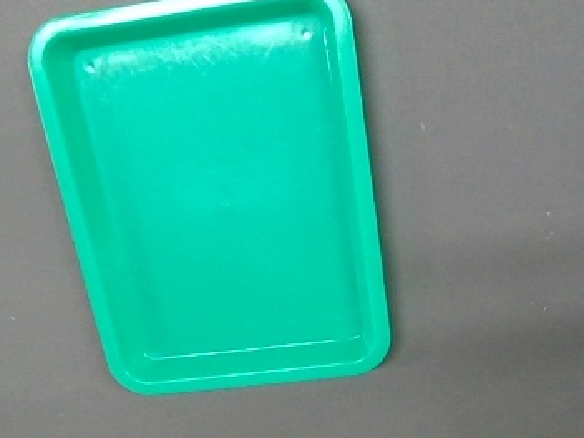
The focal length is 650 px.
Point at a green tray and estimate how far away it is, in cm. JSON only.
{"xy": [203, 116], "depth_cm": 54.6}
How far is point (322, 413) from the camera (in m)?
0.627
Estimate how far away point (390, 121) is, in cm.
53.6
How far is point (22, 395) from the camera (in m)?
0.644
